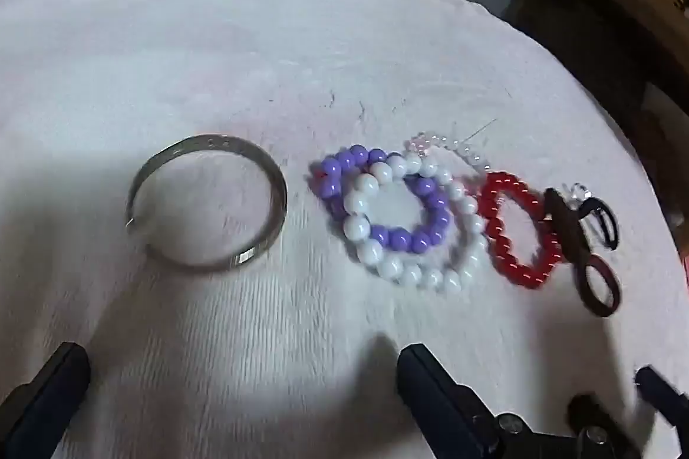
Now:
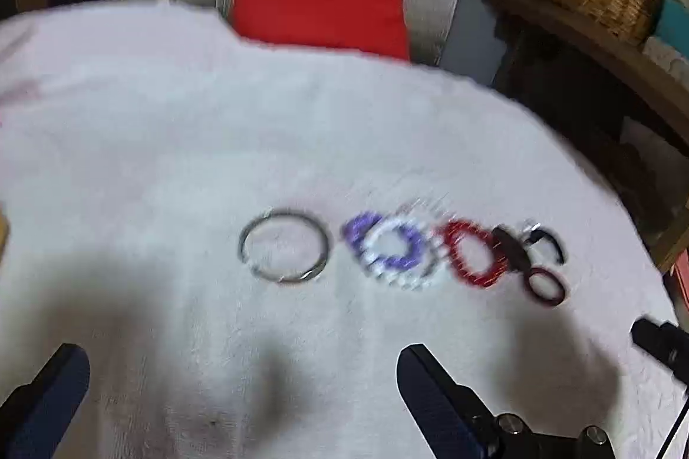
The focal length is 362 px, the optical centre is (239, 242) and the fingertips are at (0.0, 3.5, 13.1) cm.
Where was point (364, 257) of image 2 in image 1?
[349, 227]
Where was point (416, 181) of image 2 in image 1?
[432, 108]
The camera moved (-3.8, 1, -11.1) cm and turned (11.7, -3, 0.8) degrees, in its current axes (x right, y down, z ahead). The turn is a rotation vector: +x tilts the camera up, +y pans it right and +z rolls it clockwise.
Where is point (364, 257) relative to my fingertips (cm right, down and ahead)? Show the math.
Match in image 1: (349, 227)
Lens distortion: small
Corrected for the turn = (349, 227) rotated by (-11.7, 3, -0.8) degrees = (372, 300)
Parallax in y = 300 − 257 = 43 px
Pixels from centre = 300 − 242 = 58 px
Depth = (focal length × move down − pixels from centre × move ahead) / parallax = (362 × 1 − 58 × (-11.1)) / 43 = (362 − (-643.8)) / 43 = 1005.8 / 43 = 23.4 cm
Right of the camera ≈ 8.5 cm
Down from the camera ≈ 1.0 cm
From the fingertips = (right, down, depth) − fingertips = (8.5, 1.0, 23.4) − (0.0, 3.5, 13.1) = (8.5, -2.5, 10.3) cm
Between the fingers? no
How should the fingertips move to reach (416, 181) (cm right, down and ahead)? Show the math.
Match in image 1: (432, 108)
Lens distortion: large, but it mostly cancels out here
Corrected for the turn = (432, 108) rotated by (-11.7, 3, -0.8) degrees = (445, 182)
Parallax in x = 445 − 416 = 29 px
Pixels from centre = 445 − 239 = 206 px
Depth = (focal length × move right − pixels from centre × move ahead) / parallax = (362 × (-3.8) − 206 × (-11.1)) / 29 = (-1375.6 − (-2286.6)) / 29 = 911 / 29 = 31.4 cm
Right of the camera ≈ 17.0 cm
Down from the camera ≈ -5.9 cm
From the fingertips = (right, down, depth) − fingertips = (17.0, -5.9, 31.4) − (0.0, 3.5, 13.1) = (17.0, -9.4, 18.3) cm
Between the fingers? no
